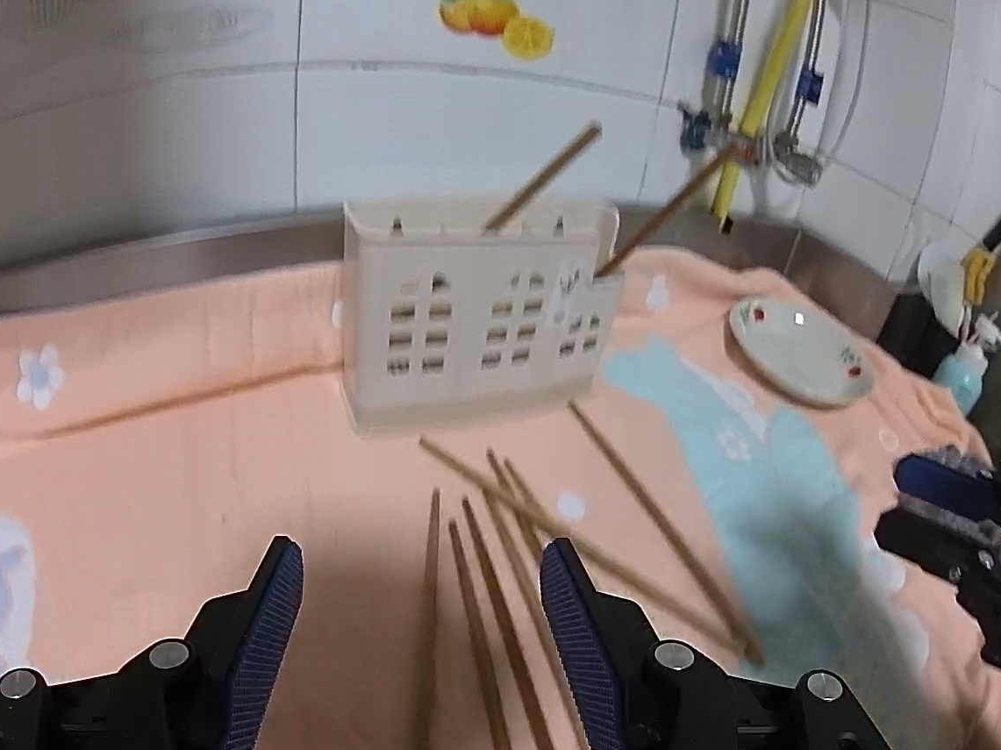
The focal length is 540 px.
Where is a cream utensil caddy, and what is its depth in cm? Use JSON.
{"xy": [478, 320], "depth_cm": 32.6}
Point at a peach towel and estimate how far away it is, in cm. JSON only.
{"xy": [153, 478], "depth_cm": 31.3}
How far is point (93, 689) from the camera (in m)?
0.067
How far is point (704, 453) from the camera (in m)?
0.379
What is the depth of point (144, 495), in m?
0.303
